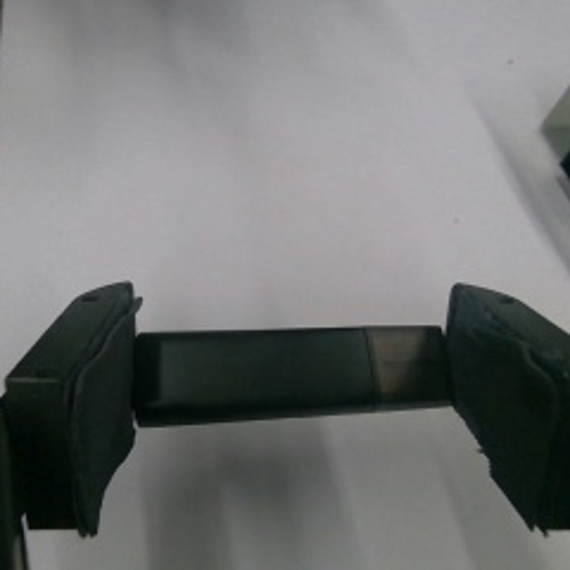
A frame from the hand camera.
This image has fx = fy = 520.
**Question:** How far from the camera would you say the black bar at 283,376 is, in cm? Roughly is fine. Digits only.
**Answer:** 8

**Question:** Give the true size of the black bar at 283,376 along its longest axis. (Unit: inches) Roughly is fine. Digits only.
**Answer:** 2

